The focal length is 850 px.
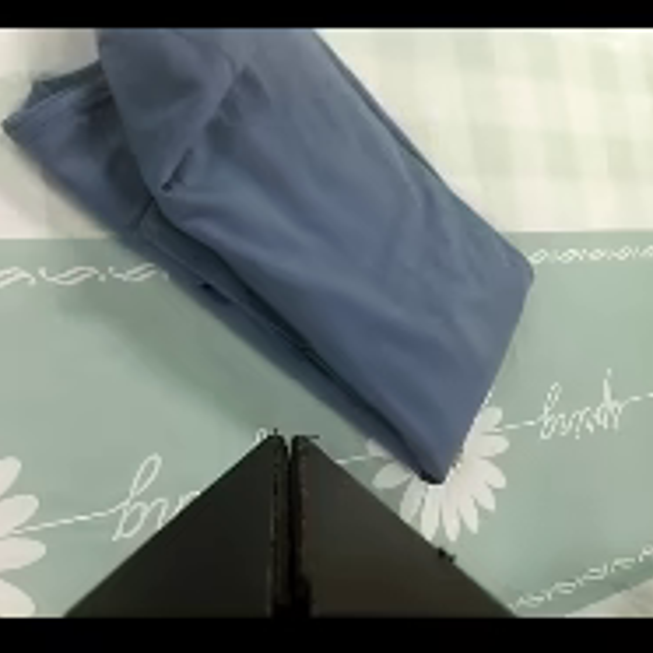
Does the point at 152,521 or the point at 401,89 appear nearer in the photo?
the point at 152,521

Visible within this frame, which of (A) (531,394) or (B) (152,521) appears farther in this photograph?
(A) (531,394)

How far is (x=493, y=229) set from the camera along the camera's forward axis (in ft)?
1.857

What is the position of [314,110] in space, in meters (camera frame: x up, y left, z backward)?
(0.115, 0.007, -0.451)

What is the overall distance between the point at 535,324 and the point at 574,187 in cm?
12.5

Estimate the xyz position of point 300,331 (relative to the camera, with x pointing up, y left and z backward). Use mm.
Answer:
(-3, 14, -454)

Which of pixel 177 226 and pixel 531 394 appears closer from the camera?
pixel 177 226

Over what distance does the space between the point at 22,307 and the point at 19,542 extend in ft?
0.348

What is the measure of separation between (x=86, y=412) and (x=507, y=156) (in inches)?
14.33

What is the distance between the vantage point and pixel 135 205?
426mm

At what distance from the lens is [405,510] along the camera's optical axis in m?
0.501

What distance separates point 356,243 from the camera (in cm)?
46.1

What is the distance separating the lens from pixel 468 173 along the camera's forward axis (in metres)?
0.583

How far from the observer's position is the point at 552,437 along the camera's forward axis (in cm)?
59.1

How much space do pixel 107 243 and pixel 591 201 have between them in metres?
0.404

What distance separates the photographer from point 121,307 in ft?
1.358

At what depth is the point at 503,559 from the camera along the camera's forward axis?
543 millimetres

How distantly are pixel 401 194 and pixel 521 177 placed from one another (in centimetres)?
16.3

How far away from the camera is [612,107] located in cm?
70.1

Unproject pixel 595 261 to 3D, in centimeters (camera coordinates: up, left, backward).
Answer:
(5.0, -20.6, -65.3)

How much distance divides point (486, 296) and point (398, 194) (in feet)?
0.301
